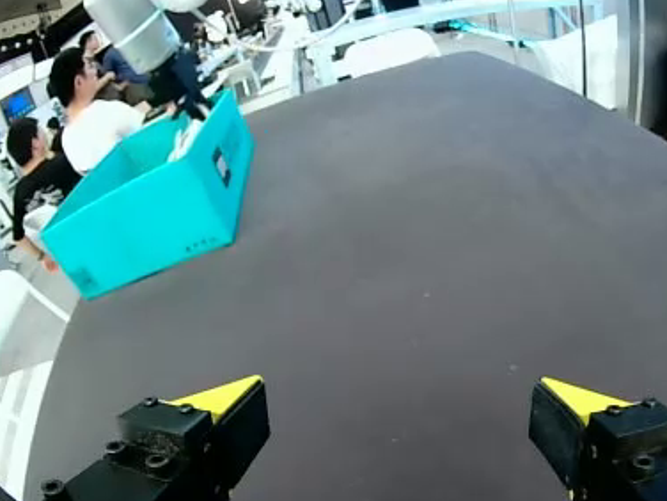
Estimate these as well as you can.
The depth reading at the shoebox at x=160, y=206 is 45.0 centimetres.
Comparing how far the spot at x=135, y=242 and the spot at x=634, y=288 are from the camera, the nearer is the spot at x=634, y=288.
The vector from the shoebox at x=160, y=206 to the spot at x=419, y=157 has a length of 36.7 centimetres.
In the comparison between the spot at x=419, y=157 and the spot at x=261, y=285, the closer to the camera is the spot at x=261, y=285.
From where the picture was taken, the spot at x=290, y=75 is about 272.4 centimetres away.
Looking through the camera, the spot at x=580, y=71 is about 154.9 centimetres away.
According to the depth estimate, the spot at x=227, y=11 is 512.0 centimetres from the camera.
